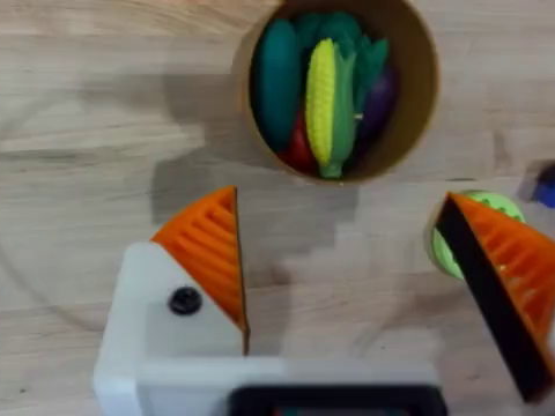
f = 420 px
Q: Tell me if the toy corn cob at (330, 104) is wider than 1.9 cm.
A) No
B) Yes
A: B
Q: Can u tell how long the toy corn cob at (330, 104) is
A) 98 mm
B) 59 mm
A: A
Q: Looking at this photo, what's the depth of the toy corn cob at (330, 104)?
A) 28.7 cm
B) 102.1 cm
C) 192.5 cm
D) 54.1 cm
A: A
